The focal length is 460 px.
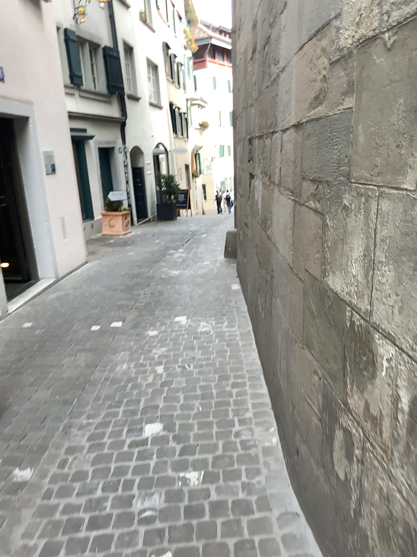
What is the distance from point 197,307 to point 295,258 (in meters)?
3.02

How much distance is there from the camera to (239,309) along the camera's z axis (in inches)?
189

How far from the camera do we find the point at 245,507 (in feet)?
6.59

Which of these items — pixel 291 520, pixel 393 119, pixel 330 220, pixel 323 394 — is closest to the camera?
pixel 393 119

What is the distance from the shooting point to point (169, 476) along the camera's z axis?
2.24 metres

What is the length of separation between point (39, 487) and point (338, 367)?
65.1 inches

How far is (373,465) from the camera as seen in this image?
1.24 metres

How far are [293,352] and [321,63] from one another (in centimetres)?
121

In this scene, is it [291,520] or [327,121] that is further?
[291,520]

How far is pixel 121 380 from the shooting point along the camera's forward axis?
3322mm

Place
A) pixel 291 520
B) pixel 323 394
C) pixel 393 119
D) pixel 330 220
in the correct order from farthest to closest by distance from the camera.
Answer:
pixel 291 520 → pixel 323 394 → pixel 330 220 → pixel 393 119

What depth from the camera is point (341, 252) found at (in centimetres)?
140

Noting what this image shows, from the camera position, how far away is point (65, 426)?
2.79 m

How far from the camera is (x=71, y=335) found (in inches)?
165

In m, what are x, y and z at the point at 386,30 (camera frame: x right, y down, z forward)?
(0.40, -0.54, 1.04)

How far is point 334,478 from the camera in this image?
61.8 inches

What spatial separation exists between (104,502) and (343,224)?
5.40 ft

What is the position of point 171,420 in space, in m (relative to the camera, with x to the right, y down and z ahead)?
(-0.21, 0.87, 2.75)

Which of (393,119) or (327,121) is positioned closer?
(393,119)

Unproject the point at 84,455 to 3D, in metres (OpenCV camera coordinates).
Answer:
(-0.66, 0.98, 2.49)

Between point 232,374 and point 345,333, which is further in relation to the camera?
point 232,374

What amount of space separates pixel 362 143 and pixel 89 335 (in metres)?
3.57

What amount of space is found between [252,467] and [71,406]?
134cm
